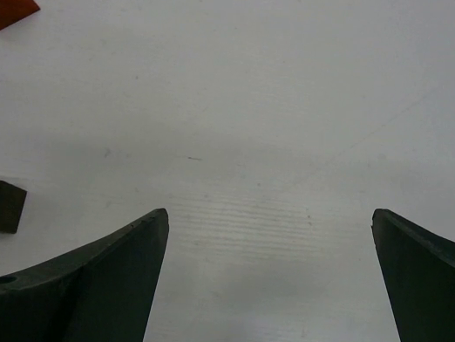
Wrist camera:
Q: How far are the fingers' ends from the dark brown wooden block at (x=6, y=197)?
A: 7 inches
